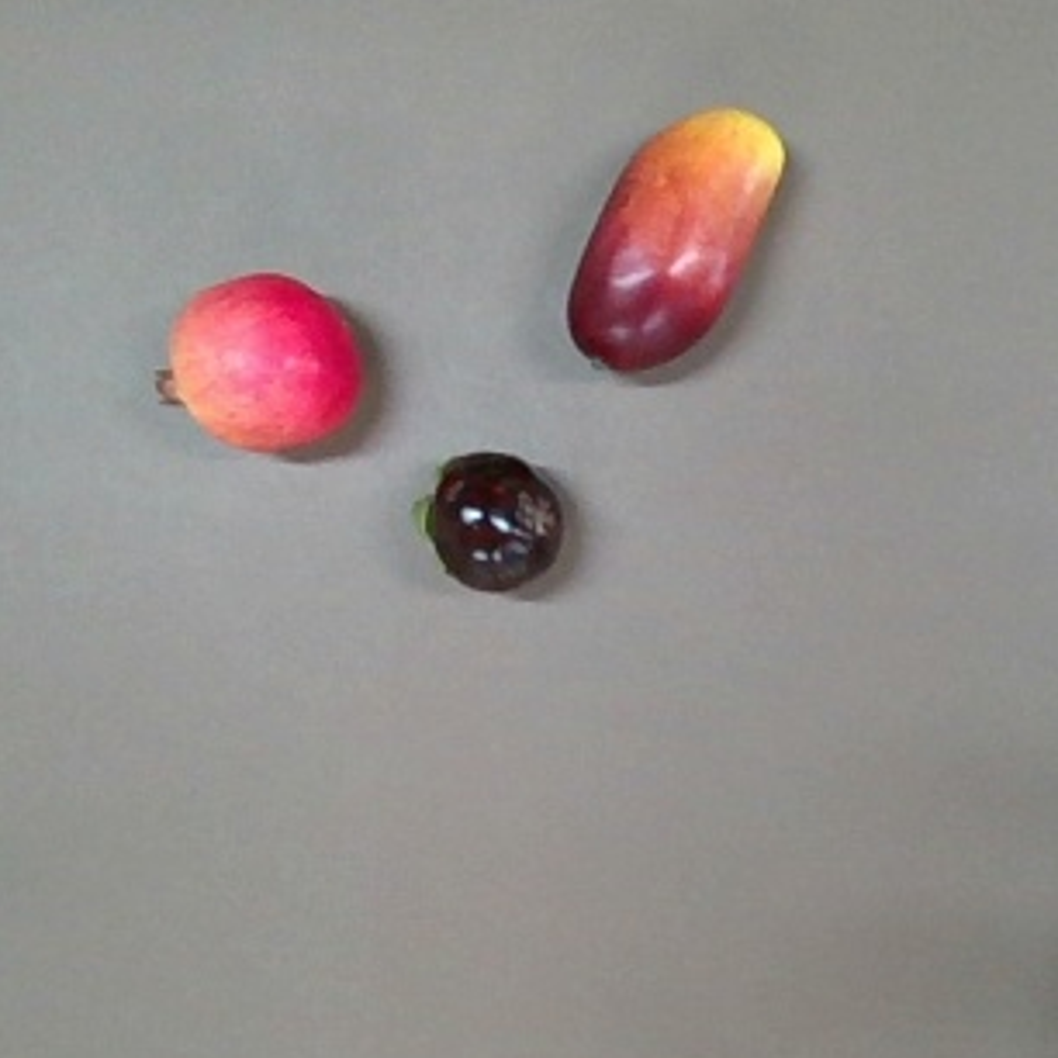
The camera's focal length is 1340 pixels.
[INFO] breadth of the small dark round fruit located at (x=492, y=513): 2 inches.
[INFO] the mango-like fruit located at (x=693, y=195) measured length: 5 inches.
